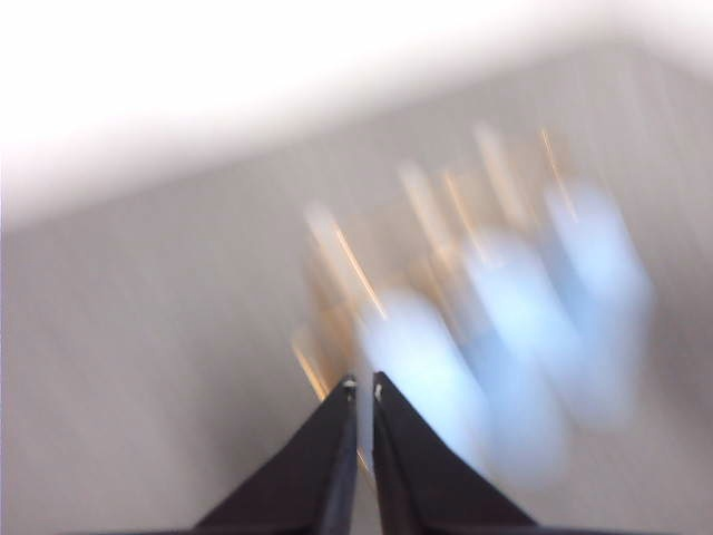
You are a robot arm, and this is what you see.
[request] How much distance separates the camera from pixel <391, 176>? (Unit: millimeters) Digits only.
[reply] 675
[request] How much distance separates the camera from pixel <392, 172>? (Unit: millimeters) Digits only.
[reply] 681
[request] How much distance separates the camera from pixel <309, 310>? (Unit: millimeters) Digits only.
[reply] 526
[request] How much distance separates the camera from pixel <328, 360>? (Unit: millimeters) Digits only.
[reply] 483
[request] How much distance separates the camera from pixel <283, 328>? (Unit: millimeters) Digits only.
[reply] 509
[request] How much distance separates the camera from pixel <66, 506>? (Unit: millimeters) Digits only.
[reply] 394
